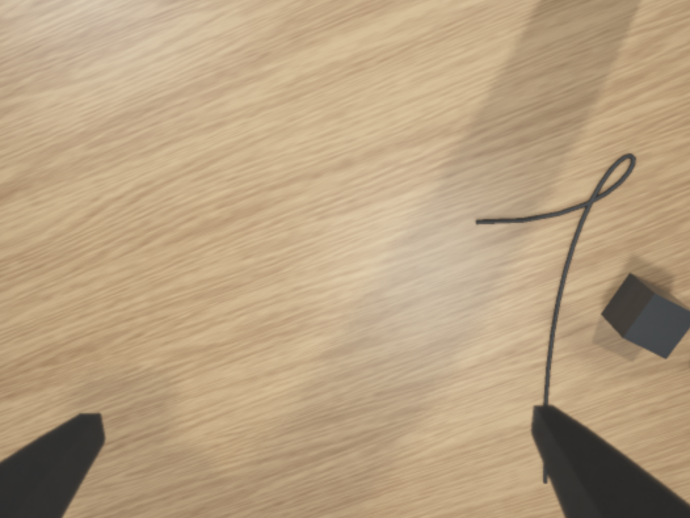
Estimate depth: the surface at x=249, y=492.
Close to 51.2 cm.
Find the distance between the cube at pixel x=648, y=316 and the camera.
Close to 40.4 cm.
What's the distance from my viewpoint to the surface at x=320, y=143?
Close to 40.5 cm.
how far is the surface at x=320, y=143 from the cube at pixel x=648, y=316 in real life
I'd say 26.6 cm.
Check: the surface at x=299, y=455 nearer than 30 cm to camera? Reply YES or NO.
NO
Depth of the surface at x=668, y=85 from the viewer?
The surface at x=668, y=85 sits about 38.7 cm away.
